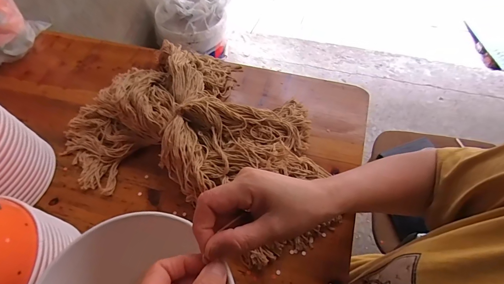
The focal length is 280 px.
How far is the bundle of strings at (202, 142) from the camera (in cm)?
43.4
